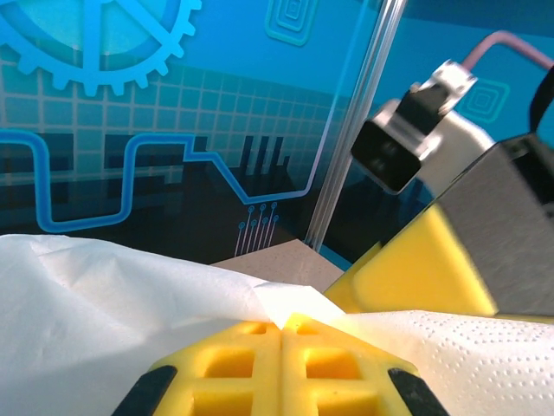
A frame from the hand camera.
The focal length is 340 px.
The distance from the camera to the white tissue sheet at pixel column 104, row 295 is 13 centimetres.
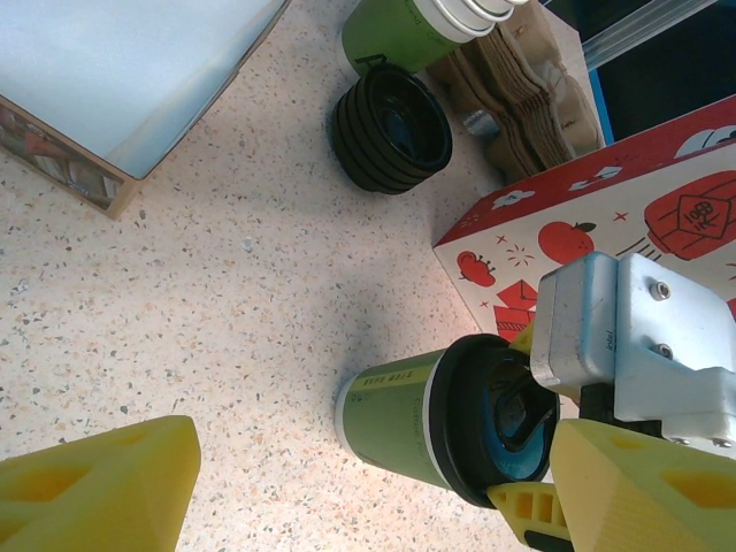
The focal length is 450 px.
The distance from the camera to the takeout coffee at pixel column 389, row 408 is 24 centimetres.
